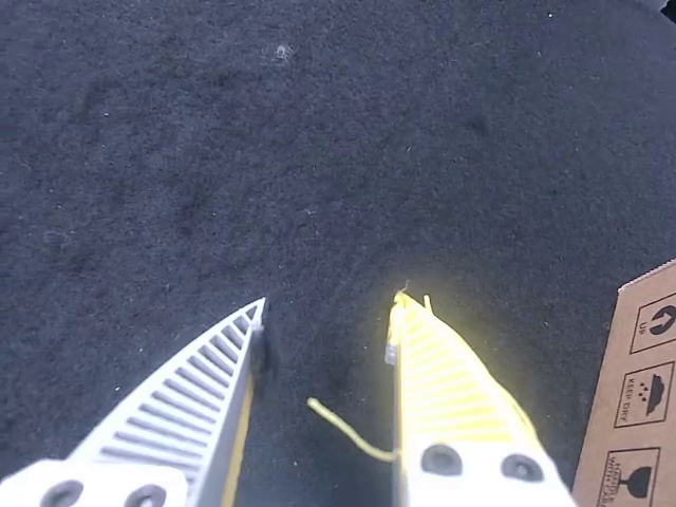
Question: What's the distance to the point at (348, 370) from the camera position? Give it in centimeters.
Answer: 17 centimeters

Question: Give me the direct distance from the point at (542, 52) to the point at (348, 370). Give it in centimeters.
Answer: 21 centimeters

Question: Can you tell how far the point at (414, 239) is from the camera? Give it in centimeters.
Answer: 20 centimeters

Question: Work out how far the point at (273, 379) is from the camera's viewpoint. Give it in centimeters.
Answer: 16 centimeters

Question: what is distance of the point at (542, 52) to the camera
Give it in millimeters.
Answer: 268 millimeters

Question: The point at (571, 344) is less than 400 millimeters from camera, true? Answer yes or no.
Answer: Yes

